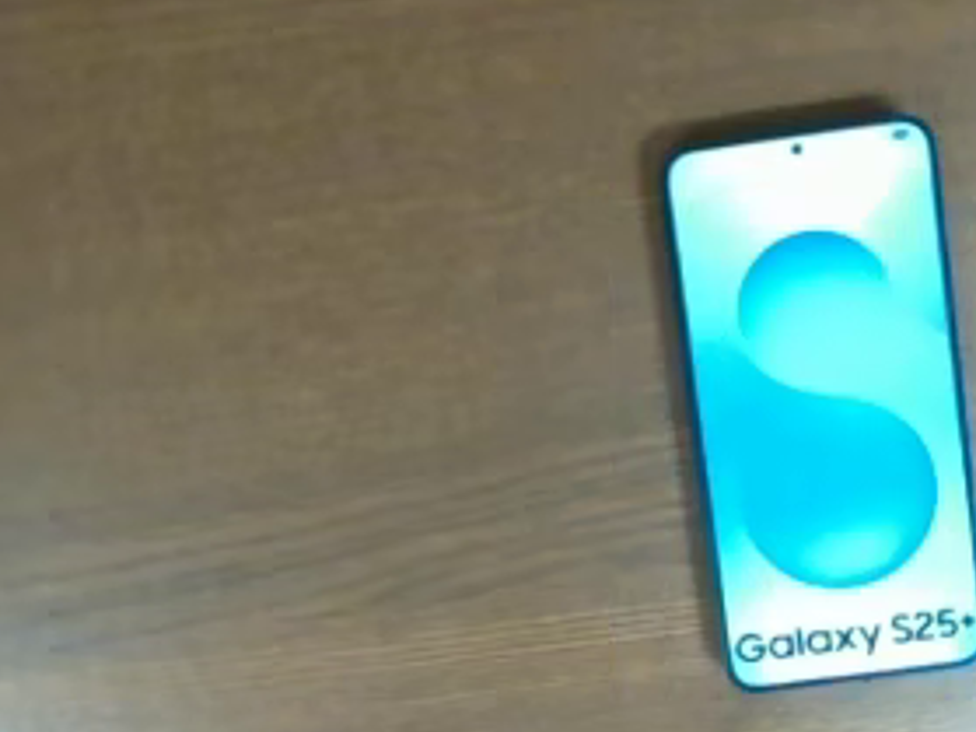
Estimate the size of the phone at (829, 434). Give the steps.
Actual size ≈ 15.6 cm
Edges: (796, 132), (857, 675)
Apparent size = √((857 - 796)² + (675 - 132)²) = 546 px
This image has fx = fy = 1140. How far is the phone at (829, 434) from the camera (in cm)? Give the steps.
Distance from the camera = focal length · actual size / apparent size = 1140 · 15.6 / 546 = 32.6 cm
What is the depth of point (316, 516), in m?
0.331
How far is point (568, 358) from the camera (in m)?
0.327
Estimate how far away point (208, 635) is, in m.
0.335
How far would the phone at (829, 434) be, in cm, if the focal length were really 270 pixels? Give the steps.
Distance from the camera = focal length · actual size / apparent size = 270 · 15.6 / 546 = 7.7 cm
